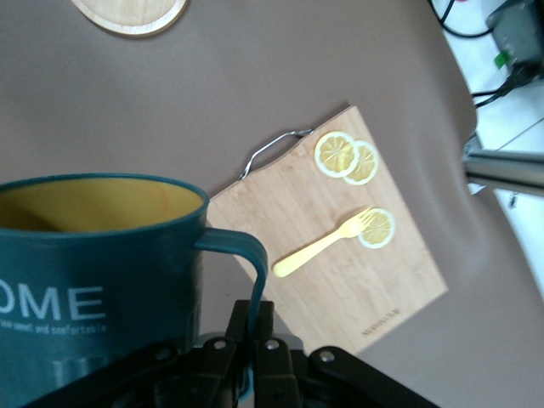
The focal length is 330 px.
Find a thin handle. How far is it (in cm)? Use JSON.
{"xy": [290, 263], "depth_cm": 44.6}
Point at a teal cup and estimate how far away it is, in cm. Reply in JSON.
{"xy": [100, 250], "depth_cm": 8.7}
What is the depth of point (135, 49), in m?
0.371
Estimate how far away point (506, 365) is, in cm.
60.9
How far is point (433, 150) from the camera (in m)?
0.462
